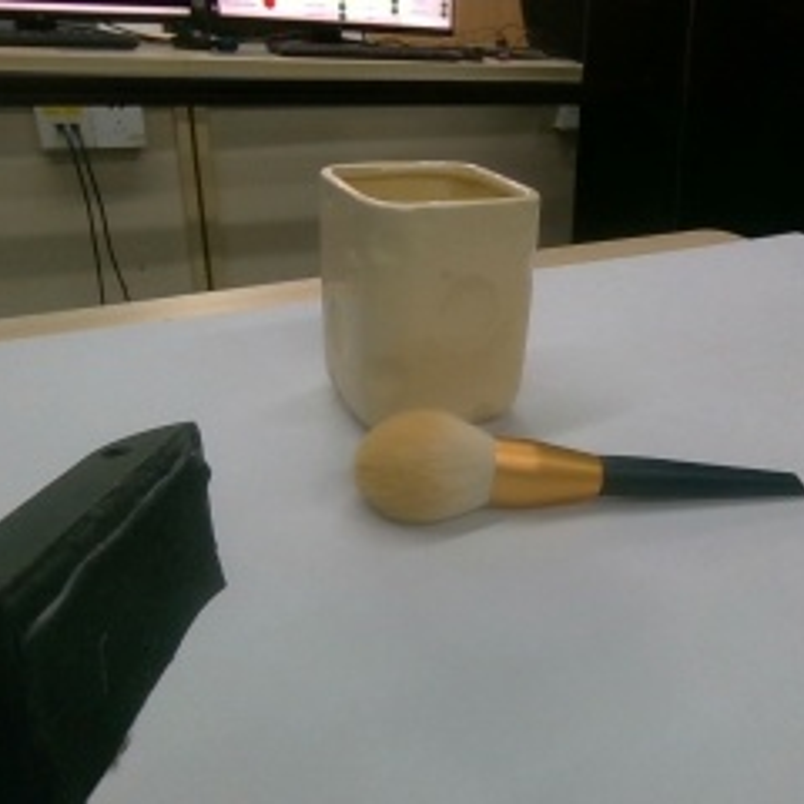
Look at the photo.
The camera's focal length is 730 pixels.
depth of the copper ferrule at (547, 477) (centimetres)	28.8
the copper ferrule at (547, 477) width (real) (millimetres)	24
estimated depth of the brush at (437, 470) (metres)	0.273
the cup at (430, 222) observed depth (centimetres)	28.6
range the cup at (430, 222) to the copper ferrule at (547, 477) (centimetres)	11.0
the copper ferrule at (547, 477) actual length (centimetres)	4.3
